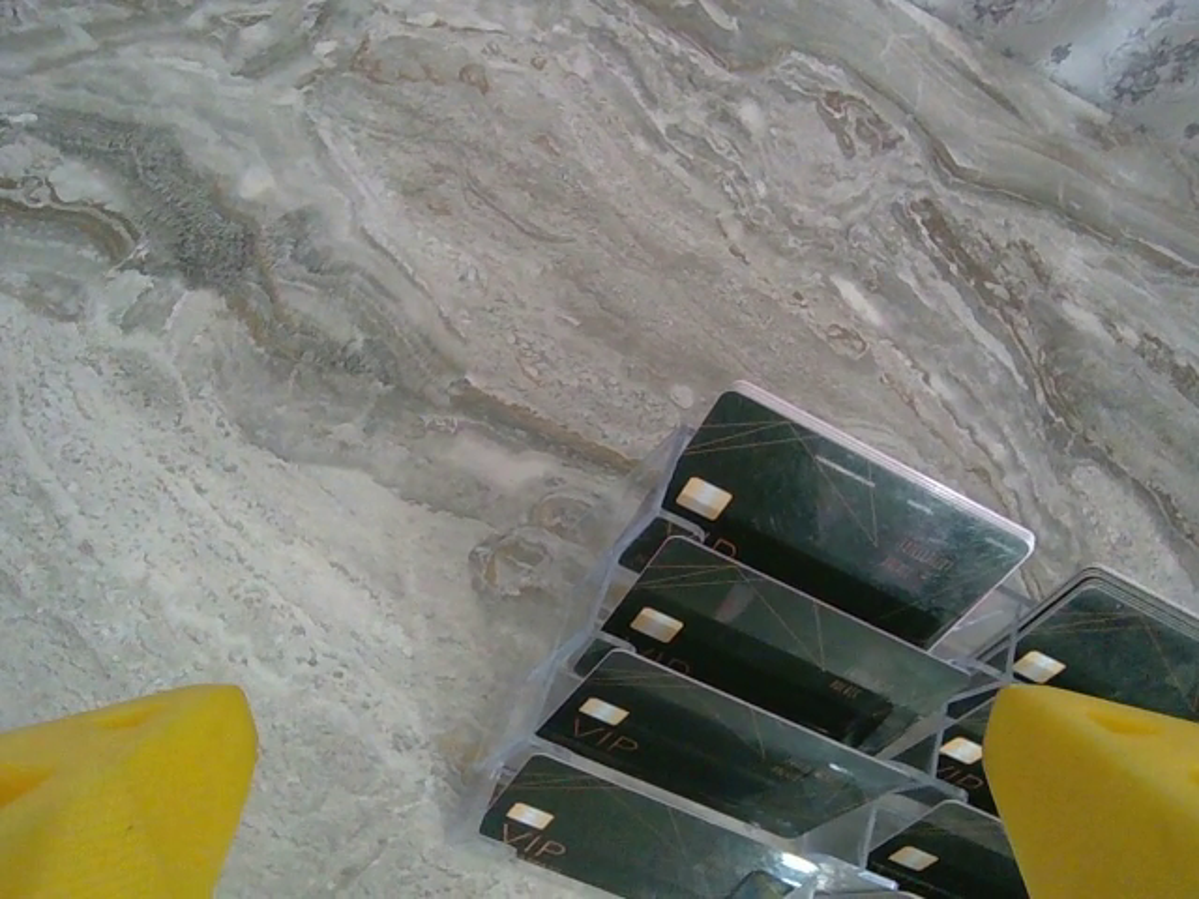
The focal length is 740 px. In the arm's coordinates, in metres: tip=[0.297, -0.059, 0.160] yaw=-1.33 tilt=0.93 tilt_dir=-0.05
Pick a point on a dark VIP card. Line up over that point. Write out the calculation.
Dark VIP card: pixel (793, 497)
Where the gripper would land: (447, 760)
Error right in the image ≈ 0.061 m
Error up in the image ≈ 0.055 m
Image right, in the arm's axes = (cos(yaw), sin(yaw)) = (cos(-1.33), sin(-1.33)) = (0.238, -0.971)
Image up, in the arm's axes = (-sin(yaw), cos(yaw)) = (0.971, 0.238)
Move = error right * image right + error up * image up = 0.061 * (0.238, -0.971) + 0.055 * (0.971, 0.238) = (0.068, -0.046) m
Goal = tip + move = (0.297, -0.059) + (0.068, -0.046) = (0.365, -0.105) m
Distance to move = sqrt(0.068^2 + (-0.046)^2) = 0.082 m
Lined up before the move (within 0.02 m)? 0.082 >= 0.02, so no
